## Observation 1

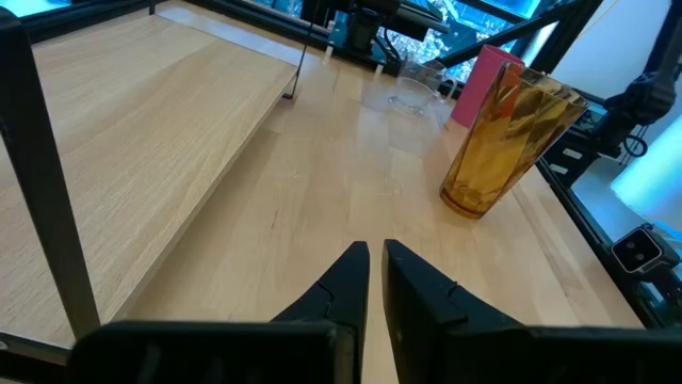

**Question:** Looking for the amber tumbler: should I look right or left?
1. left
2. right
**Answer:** 2. right

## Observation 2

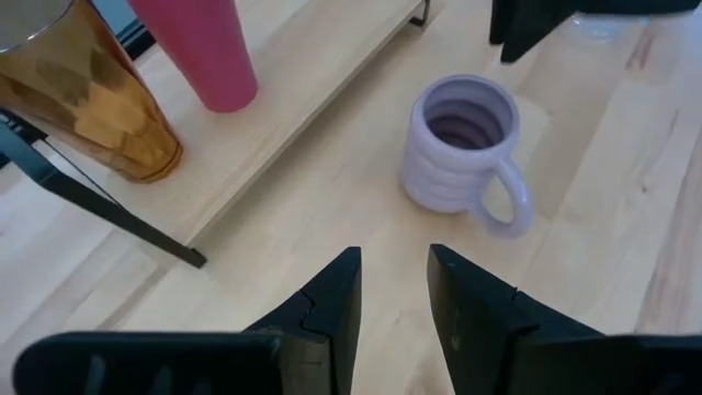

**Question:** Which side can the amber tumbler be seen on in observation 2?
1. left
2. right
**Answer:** 1. left

